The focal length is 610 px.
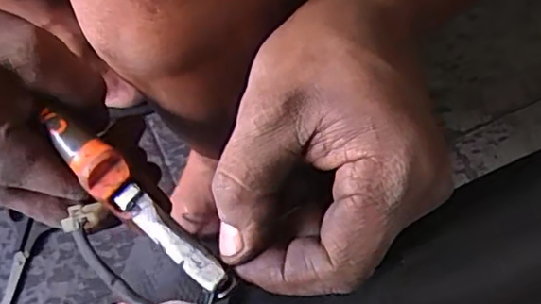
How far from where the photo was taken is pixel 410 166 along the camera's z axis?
19.8 cm

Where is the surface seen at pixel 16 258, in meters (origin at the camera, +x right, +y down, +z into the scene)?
(-0.264, 0.111, 0.628)

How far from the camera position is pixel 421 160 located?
0.199 meters

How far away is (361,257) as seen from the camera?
201 mm

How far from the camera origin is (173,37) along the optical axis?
0.777ft

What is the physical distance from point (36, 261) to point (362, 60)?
520mm

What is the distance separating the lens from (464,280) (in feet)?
0.795

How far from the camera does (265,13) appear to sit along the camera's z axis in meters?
0.252

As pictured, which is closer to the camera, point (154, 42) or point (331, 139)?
point (331, 139)

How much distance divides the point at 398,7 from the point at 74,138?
15.2cm

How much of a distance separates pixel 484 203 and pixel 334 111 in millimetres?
86

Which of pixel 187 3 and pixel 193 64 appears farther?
pixel 193 64

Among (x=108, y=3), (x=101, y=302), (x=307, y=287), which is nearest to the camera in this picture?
(x=307, y=287)

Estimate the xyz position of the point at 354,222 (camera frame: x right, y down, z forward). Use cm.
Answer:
(2.7, 2.3, 19.9)

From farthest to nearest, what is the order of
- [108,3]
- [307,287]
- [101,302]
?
[101,302], [108,3], [307,287]

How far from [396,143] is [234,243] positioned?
0.069m

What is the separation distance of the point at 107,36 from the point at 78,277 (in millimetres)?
436

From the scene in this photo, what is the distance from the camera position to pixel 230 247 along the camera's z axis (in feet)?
0.725

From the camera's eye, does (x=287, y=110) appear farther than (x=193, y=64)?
No

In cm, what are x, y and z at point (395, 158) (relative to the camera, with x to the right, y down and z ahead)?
(4.1, 0.2, 19.8)

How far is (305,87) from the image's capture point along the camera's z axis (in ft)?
0.701

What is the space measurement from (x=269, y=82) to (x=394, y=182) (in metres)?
0.058

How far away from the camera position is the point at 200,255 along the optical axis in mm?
223
